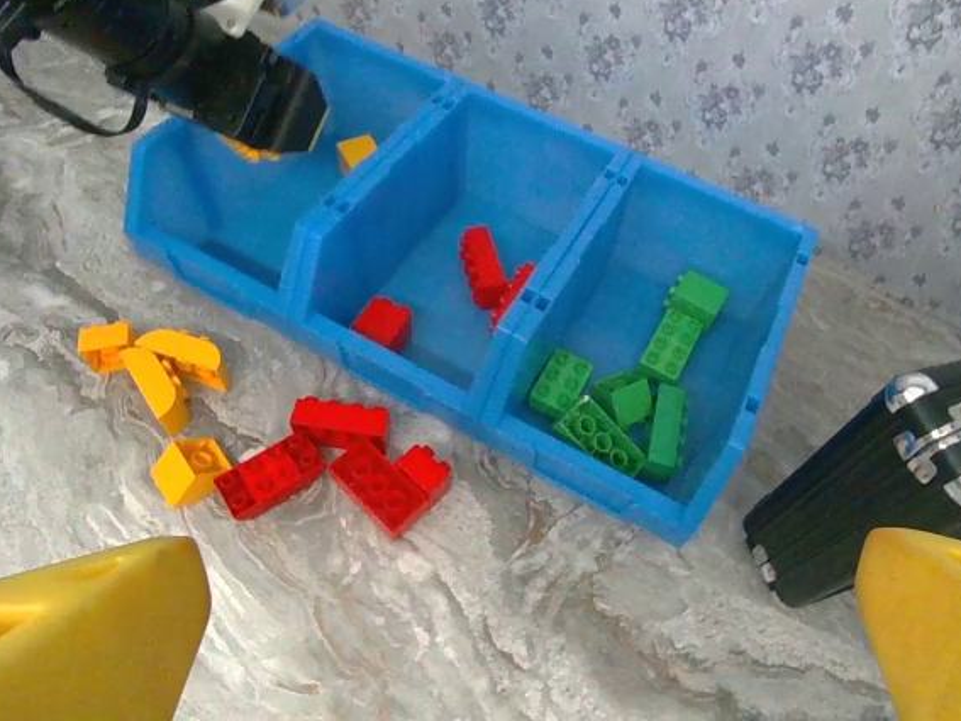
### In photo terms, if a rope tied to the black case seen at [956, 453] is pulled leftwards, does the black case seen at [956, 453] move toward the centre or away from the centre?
toward the centre

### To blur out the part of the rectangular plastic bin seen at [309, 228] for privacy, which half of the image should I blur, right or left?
left

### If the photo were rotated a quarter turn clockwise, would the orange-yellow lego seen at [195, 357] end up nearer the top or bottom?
top

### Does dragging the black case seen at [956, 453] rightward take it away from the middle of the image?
yes

